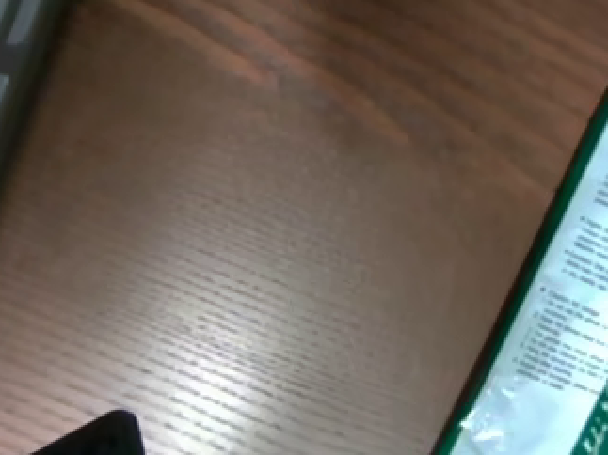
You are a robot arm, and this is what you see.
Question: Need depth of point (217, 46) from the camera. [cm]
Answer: 24.9 centimeters

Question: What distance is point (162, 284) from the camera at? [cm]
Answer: 26.3 centimeters

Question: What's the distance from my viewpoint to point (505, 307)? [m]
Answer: 0.252 meters

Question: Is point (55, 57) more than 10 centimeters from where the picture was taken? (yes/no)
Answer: yes

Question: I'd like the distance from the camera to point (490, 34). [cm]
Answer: 24.0 centimeters

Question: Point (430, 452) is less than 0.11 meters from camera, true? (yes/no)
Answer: no

